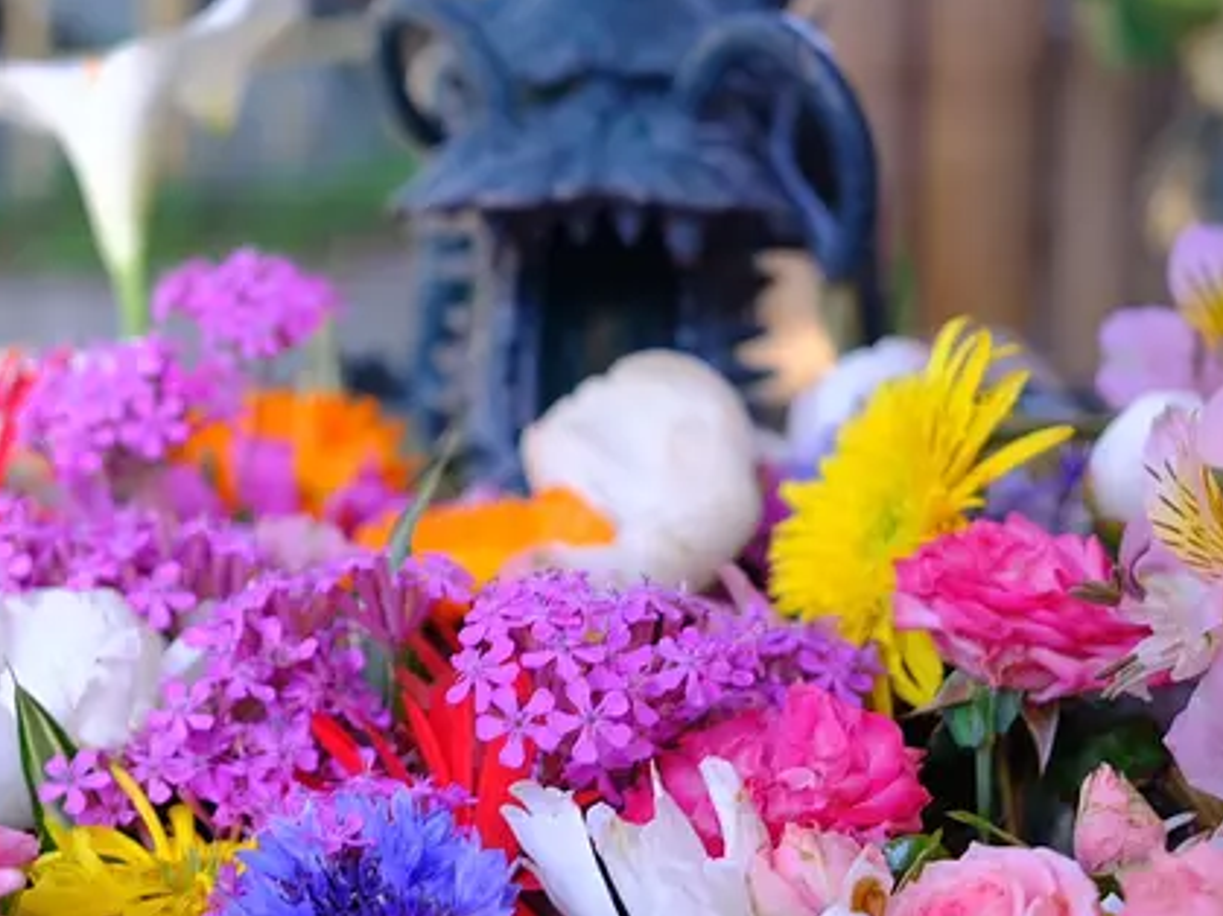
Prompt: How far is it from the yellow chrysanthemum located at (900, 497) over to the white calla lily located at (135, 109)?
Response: 9.6 inches

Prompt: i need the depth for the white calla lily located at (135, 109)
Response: 29.6 inches

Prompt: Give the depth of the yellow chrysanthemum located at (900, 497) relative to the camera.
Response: 23.2 inches

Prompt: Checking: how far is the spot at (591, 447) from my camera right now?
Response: 25.1 inches

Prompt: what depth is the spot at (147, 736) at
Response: 21.2 inches

